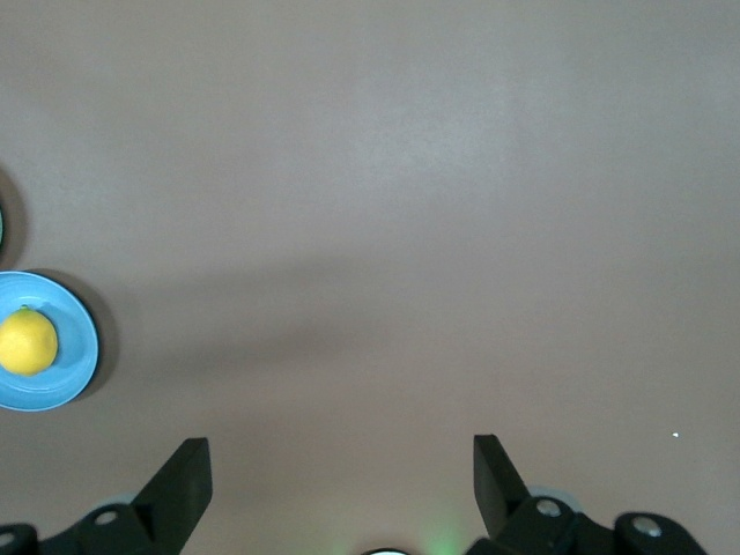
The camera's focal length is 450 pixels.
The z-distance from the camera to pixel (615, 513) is 70.6 centimetres.
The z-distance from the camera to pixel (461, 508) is 69.7 centimetres.
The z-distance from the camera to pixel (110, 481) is 67.4 centimetres.
